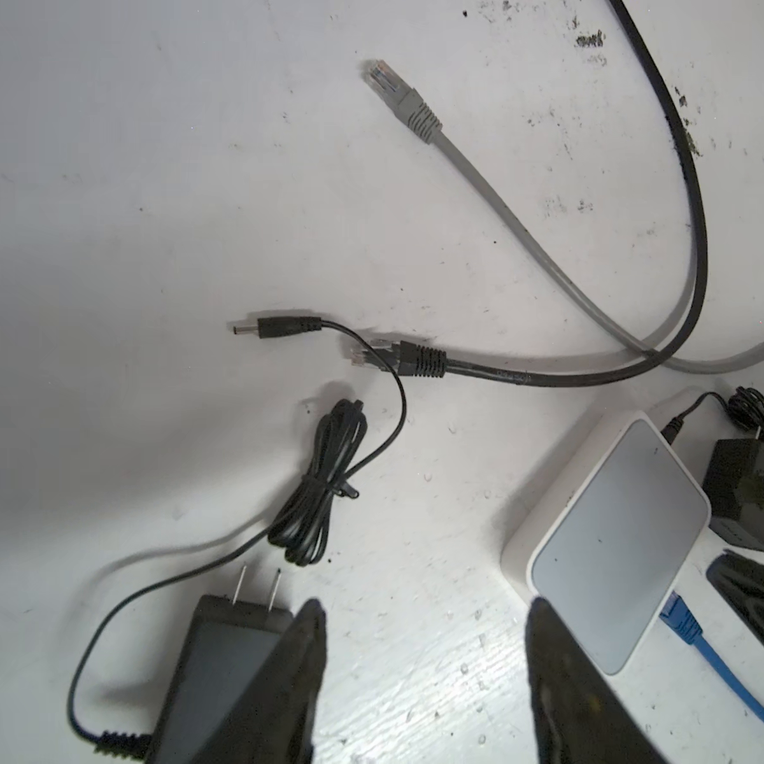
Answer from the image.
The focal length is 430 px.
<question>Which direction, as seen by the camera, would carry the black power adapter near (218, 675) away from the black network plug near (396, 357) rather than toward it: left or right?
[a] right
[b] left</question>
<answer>b</answer>
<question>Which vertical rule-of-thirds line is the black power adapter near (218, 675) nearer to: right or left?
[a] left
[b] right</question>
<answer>a</answer>
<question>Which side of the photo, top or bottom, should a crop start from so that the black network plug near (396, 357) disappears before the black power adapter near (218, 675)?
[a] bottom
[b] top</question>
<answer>b</answer>
